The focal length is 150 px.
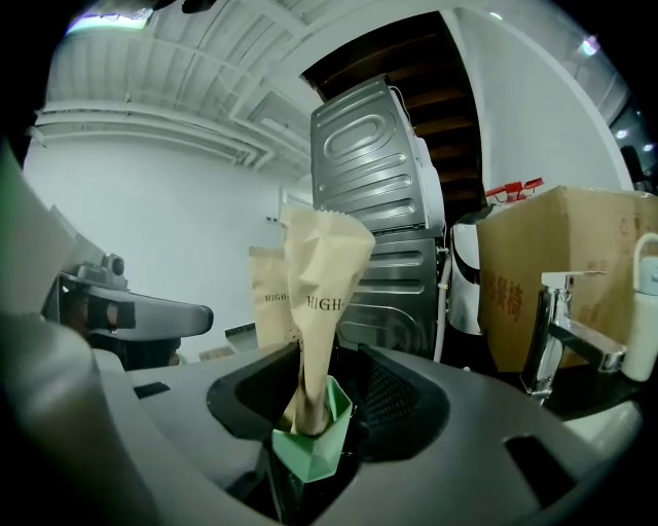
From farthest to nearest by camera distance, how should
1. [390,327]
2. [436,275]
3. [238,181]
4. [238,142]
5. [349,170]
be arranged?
[238,181]
[238,142]
[349,170]
[390,327]
[436,275]

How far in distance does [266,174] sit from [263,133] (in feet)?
2.322

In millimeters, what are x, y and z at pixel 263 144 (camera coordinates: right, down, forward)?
(-759, -1430, 1433)

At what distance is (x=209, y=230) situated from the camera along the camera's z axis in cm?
144.5

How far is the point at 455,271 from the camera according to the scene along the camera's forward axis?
3.153 ft

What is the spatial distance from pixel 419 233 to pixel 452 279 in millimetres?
894

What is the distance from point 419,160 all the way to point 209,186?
2012mm

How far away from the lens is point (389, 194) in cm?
50.0

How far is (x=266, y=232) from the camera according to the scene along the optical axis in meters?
1.999

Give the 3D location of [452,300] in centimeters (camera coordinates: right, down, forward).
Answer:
(92.9, 24.2, 98.6)

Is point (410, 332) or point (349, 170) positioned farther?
point (349, 170)

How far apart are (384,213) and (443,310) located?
0.384 m

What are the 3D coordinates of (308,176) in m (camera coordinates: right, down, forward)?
(-0.334, -1.484, 2.275)

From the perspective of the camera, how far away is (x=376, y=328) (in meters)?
0.552

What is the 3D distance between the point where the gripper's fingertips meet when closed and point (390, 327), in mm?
499

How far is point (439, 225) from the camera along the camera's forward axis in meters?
0.486

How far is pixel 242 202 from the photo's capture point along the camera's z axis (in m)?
1.710

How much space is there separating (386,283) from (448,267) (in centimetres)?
22.4

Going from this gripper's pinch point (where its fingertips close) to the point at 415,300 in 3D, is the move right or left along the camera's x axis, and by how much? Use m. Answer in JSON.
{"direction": "right", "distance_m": 0.291}

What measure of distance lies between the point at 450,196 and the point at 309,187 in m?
2.144

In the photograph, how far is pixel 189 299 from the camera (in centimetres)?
130.2

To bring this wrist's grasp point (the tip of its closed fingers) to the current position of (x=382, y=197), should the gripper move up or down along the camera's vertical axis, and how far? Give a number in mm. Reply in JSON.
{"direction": "up", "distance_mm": 307}

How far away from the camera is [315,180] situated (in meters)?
0.697

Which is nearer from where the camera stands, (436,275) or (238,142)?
(436,275)

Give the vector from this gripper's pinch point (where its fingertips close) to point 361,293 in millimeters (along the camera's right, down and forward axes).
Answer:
(128, 43, 481)

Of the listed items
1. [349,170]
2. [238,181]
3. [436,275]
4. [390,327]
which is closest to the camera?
[436,275]

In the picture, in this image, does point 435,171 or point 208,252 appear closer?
point 435,171
